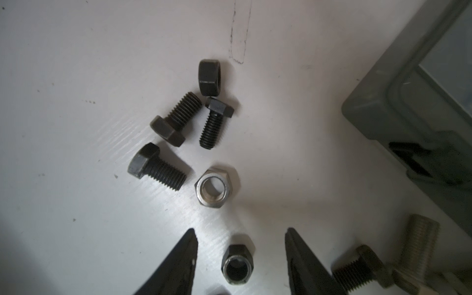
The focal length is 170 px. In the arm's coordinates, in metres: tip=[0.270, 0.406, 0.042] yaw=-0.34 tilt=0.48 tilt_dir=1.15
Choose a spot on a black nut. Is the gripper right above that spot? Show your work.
Black nut: at (237, 264)
Spot straight below the gripper: (236, 216)
Error right in the image ≈ 0.001 m
Error up in the image ≈ -0.028 m
Image right, in the arm's axes = (cos(yaw), sin(yaw)) = (cos(-0.34), sin(-0.34)) = (0.943, -0.333)
Image up, in the arm's axes = (-sin(yaw), cos(yaw)) = (0.333, 0.943)
Move = error right × image right + error up × image up = 0.001 × (0.943, -0.333) + (-0.028) × (0.333, 0.943) = (-0.008, -0.027) m
Goal = tip + move = (0.270, 0.406) + (-0.008, -0.027) = (0.262, 0.379) m
Length of the move = √((-0.008)² + (-0.027)²) = 0.028 m
Lined up (within 0.02 m)? 0.028 ≥ 0.02, so no
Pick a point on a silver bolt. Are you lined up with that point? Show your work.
Silver bolt: at (418, 245)
Spot straight below the gripper: (236, 216)
Error right in the image ≈ 0.132 m
Error up in the image ≈ -0.015 m
Image right, in the arm's axes = (cos(yaw), sin(yaw)) = (cos(-0.34), sin(-0.34)) = (0.943, -0.333)
Image up, in the arm's axes = (-sin(yaw), cos(yaw)) = (0.333, 0.943)
Move = error right × image right + error up × image up = 0.132 × (0.943, -0.333) + (-0.015) × (0.333, 0.943) = (0.119, -0.058) m
Goal = tip + move = (0.270, 0.406) + (0.119, -0.058) = (0.389, 0.348) m
Length of the move = √(0.119² + (-0.058)²) = 0.132 m
Lined up (within 0.02 m)? 0.132 ≥ 0.02, so no
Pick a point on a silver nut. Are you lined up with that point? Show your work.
Silver nut: at (213, 186)
Spot straight below the gripper: (236, 216)
Error right in the image ≈ -0.018 m
Error up in the image ≈ 0.022 m
Image right, in the arm's axes = (cos(yaw), sin(yaw)) = (cos(-0.34), sin(-0.34)) = (0.943, -0.333)
Image up, in the arm's axes = (-sin(yaw), cos(yaw)) = (0.333, 0.943)
Move = error right × image right + error up × image up = -0.018 × (0.943, -0.333) + 0.022 × (0.333, 0.943) = (-0.010, 0.027) m
Goal = tip + move = (0.270, 0.406) + (-0.010, 0.027) = (0.260, 0.433) m
Length of the move = √((-0.010)² + 0.027²) = 0.029 m
Lined up (within 0.02 m)? 0.029 ≥ 0.02, so no
